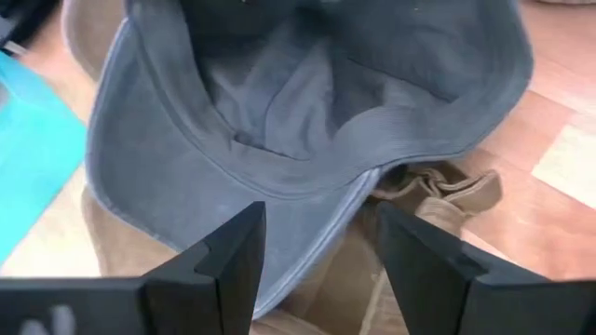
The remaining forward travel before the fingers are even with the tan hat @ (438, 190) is 0.042 metres.
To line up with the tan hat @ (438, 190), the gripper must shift right.
